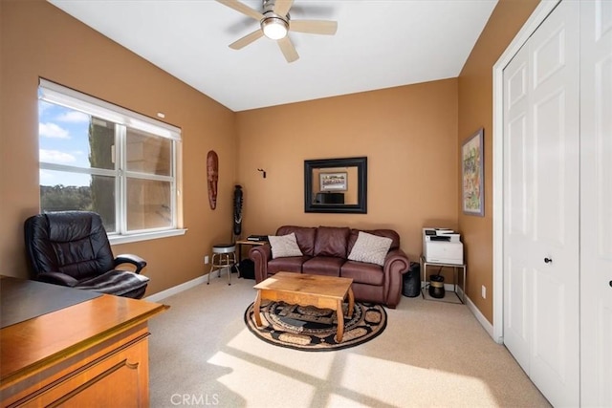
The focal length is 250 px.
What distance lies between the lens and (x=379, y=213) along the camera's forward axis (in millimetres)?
3926

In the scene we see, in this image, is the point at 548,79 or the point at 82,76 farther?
the point at 82,76

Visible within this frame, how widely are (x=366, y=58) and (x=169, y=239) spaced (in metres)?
3.47

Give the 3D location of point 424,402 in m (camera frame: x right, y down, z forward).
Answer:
(0.74, 1.25, 1.57)

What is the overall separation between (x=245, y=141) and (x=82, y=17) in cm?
263

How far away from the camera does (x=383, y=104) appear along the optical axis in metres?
3.88

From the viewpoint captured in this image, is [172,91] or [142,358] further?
[172,91]

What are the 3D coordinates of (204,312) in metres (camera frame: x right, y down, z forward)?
(-1.16, 1.24, 2.86)

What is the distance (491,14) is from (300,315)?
3.48 metres

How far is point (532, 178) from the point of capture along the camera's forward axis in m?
1.75

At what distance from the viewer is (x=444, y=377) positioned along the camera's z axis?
179cm

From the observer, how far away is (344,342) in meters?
2.23

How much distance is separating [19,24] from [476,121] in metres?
4.29

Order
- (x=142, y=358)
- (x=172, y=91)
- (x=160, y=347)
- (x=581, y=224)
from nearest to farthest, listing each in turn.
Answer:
(x=142, y=358), (x=581, y=224), (x=160, y=347), (x=172, y=91)

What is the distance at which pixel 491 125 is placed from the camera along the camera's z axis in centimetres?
235

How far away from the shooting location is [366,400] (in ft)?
5.21

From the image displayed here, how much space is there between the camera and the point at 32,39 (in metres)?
2.11

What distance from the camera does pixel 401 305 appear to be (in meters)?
3.07

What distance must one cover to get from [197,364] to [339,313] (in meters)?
1.21

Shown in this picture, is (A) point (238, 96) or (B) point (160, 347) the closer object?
(B) point (160, 347)

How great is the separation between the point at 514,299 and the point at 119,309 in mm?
2624

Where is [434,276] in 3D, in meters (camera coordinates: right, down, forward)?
(1.74, 0.99, 3.40)

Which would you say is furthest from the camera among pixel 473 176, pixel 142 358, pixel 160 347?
pixel 473 176
